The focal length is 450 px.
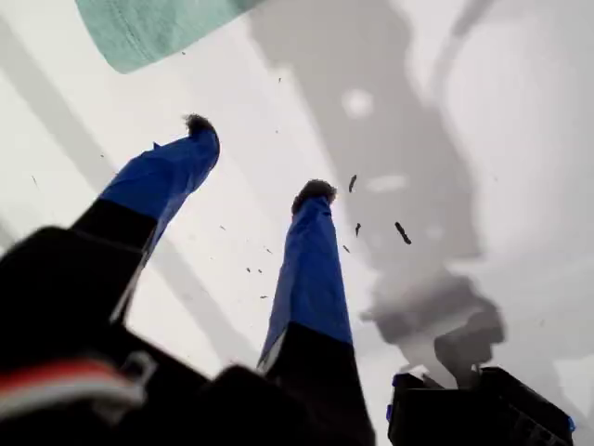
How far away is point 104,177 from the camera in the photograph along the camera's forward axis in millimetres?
305

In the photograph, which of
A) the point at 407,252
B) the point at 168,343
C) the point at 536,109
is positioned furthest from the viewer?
the point at 168,343

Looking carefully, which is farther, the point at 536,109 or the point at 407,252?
the point at 407,252

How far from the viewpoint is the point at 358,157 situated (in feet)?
0.765

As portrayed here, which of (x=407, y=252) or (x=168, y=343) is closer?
(x=407, y=252)

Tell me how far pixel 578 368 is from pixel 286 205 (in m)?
0.195

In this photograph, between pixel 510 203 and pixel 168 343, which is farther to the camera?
pixel 168 343

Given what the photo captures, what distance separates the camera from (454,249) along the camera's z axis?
247 mm

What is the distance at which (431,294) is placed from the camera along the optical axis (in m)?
0.270

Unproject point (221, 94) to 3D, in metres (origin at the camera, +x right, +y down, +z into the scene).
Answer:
(-0.038, -0.068, 0.239)

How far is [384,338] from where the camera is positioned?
1.005 feet

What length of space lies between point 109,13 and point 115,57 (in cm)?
2.2

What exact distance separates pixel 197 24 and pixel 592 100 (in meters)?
0.176

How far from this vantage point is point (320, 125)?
0.230 meters

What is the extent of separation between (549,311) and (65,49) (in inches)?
11.90

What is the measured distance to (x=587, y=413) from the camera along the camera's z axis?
0.937 feet

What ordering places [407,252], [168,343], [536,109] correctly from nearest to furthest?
[536,109]
[407,252]
[168,343]

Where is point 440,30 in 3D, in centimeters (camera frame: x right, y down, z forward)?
(5.9, -7.8, 18.6)

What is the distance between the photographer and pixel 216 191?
281mm

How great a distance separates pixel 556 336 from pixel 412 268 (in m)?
0.088

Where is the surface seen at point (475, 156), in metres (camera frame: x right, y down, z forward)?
(0.085, -0.031, 0.213)

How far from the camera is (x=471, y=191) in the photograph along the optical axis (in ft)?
0.735

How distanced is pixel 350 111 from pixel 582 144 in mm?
101
